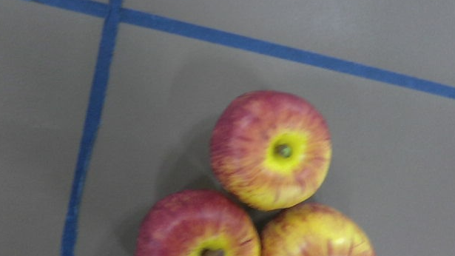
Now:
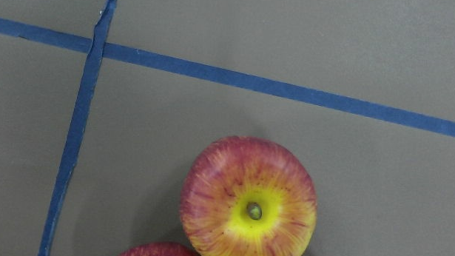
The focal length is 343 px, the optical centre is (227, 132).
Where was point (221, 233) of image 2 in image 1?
[260, 170]
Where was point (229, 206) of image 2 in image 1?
[266, 146]
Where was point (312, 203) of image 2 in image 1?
[329, 141]
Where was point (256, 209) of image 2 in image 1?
[286, 148]
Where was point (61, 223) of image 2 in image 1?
[88, 181]
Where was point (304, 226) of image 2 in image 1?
[323, 160]
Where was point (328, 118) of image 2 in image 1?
[322, 77]
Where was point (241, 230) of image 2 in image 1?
[276, 166]
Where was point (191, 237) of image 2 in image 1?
[233, 175]
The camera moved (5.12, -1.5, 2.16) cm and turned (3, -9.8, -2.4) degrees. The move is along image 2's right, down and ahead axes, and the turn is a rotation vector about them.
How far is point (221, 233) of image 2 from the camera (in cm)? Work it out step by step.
Same point in image 1: (260, 170)
Lens distortion: small
Corrected for the turn = (260, 170) rotated by (-3, 9.8, 2.4) degrees = (319, 193)
Shift in x = 319 - 221 = 98 px
Pixels from centre = 319 - 227 = 92 px
Depth = (focal length * move right - pixels from centre * move ahead) / shift = (343 * 5.12 - 92 * 2.16) / 98 = (1756.16 - 198.72) / 98 = 1557.44 / 98 = 15.9 cm
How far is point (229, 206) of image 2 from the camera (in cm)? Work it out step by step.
Same point in image 1: (266, 146)
Lens distortion: small
Corrected for the turn = (266, 146) rotated by (-3, 9.8, 2.4) degrees = (326, 168)
Shift in x = 326 - 229 = 97 px
Pixels from centre = 326 - 227 = 99 px
Depth = (focal length * move right - pixels from centre * move ahead) / shift = (343 * 5.12 - 99 * 2.16) / 97 = (1756.16 - 213.84) / 97 = 1542.32 / 97 = 15.9 cm
